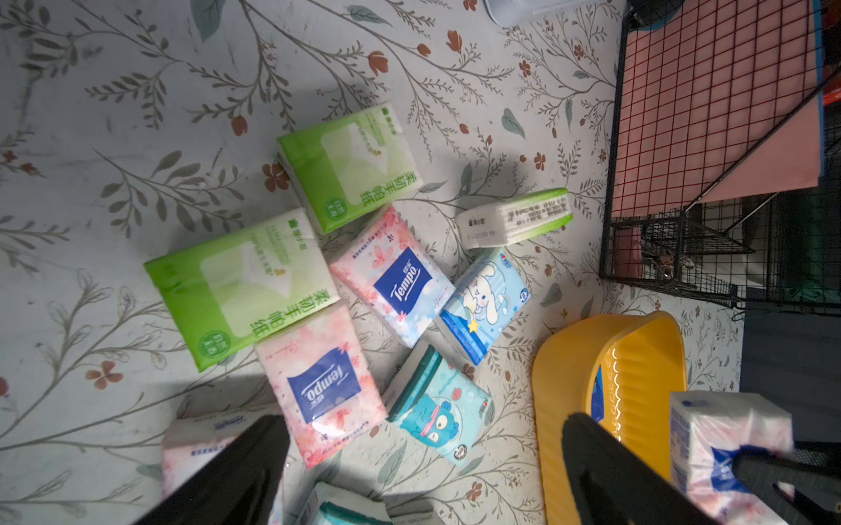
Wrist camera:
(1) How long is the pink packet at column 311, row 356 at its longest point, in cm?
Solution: Approximately 7.2 cm.
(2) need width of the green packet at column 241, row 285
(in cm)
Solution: Something like 5.0 cm.
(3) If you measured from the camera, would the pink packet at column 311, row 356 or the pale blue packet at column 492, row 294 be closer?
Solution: It looks like the pink packet is nearer.
